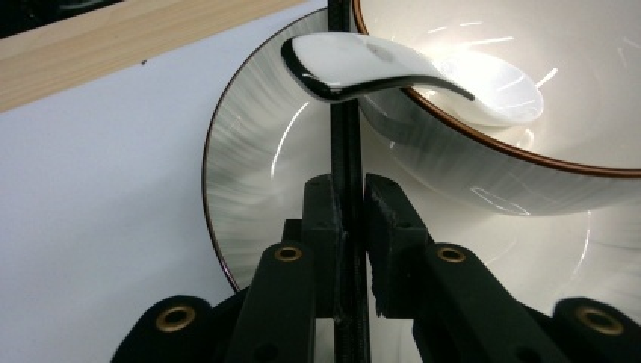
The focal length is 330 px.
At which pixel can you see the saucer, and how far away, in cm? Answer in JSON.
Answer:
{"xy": [259, 168], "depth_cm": 13.9}

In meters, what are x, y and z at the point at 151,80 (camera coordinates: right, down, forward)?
(-0.094, -0.056, 0.181)

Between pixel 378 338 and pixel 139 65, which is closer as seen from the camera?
pixel 378 338

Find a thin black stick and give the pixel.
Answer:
(345, 147)

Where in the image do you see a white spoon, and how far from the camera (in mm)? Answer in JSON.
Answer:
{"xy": [356, 68], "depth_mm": 65}

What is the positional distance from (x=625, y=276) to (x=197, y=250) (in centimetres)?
16.2

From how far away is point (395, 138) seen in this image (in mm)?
102

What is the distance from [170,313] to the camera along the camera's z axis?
0.189ft

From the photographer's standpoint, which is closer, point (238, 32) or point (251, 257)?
point (251, 257)

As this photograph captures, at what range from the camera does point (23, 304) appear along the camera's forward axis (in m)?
0.130

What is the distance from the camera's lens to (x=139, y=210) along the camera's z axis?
5.78 inches

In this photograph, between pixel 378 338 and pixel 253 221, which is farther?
pixel 253 221

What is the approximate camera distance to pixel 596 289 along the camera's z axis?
0.118 metres

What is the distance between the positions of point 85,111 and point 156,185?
65mm

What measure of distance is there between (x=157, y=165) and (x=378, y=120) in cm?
11.1

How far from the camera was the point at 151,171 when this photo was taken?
0.156m

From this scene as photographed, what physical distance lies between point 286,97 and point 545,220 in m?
0.124

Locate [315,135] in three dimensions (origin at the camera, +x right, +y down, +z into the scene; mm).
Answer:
(-3, -22, 155)

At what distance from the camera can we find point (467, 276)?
0.207 feet

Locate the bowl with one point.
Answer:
(590, 52)

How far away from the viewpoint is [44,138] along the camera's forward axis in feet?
0.541
